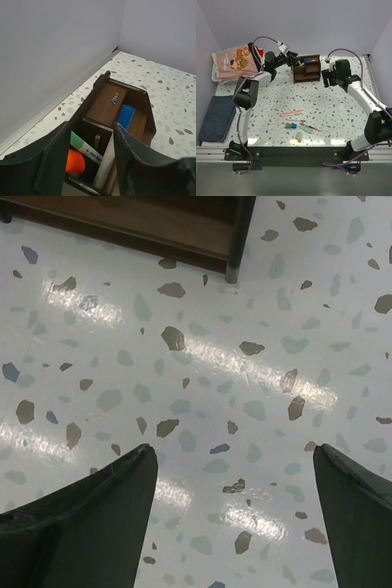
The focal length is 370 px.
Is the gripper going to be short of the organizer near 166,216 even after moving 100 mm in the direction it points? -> yes
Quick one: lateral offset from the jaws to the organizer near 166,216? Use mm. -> 46 left
